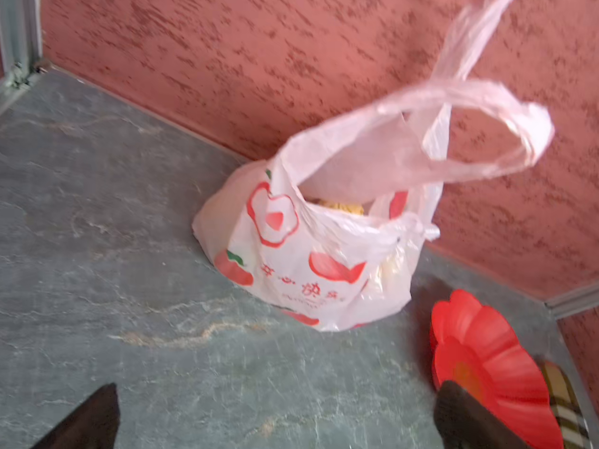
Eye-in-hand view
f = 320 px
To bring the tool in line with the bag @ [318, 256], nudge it right.
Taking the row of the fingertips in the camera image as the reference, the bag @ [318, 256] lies above it.
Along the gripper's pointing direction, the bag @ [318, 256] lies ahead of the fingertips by 17 cm.
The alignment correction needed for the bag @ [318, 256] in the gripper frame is 4 cm to the right and 7 cm down.
